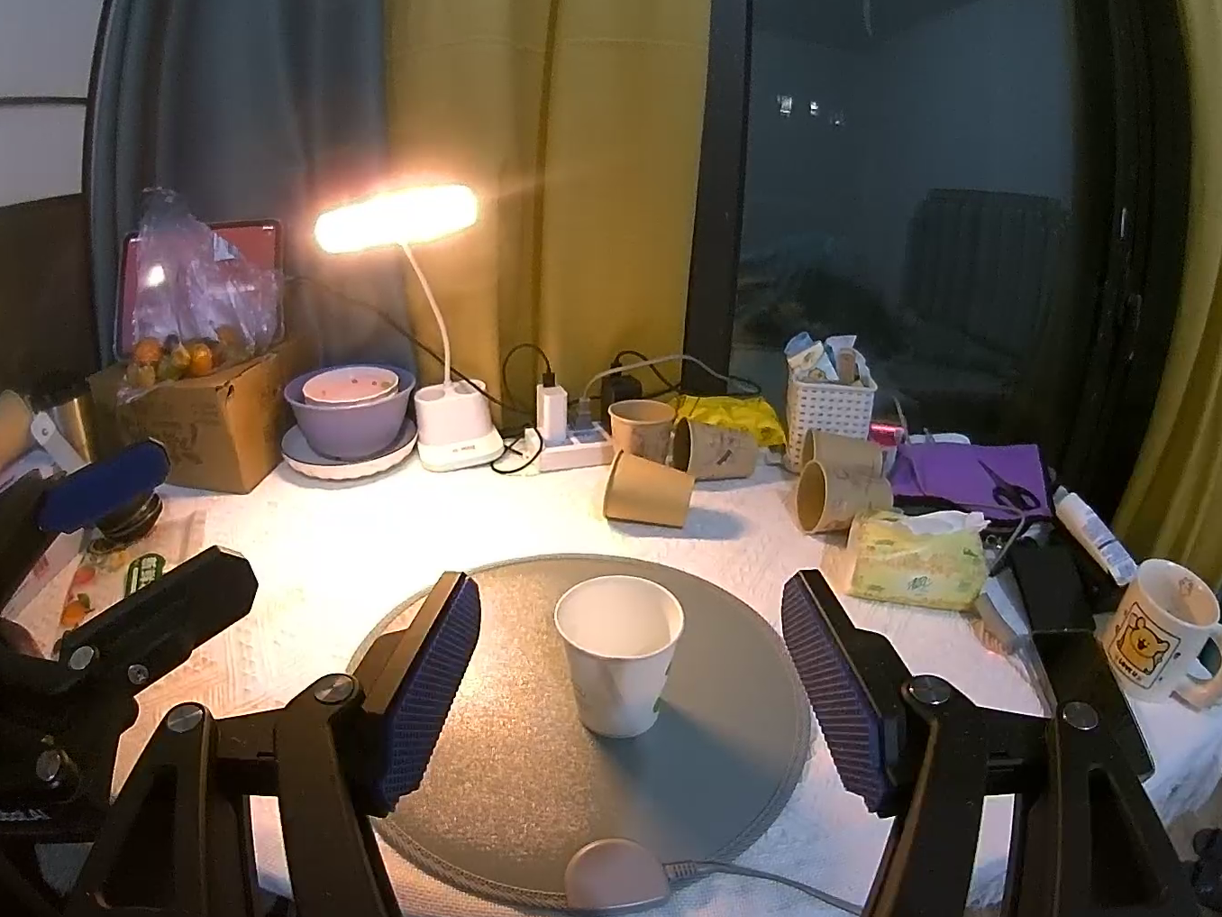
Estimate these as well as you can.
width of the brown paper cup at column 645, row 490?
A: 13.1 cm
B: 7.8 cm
B
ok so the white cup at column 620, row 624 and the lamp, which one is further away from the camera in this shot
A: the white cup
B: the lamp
B
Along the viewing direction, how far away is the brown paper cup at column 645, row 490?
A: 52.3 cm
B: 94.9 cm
A
